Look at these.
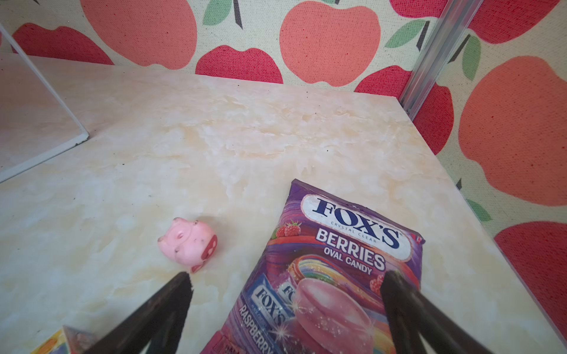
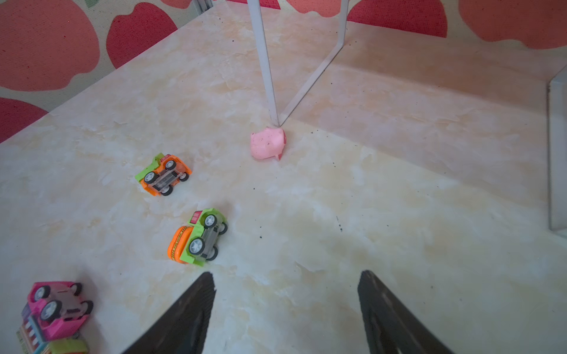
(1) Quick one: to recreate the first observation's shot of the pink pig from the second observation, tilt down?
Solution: No.
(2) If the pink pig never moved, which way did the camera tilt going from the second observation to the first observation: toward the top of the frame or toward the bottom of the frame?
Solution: Toward the top of the frame.
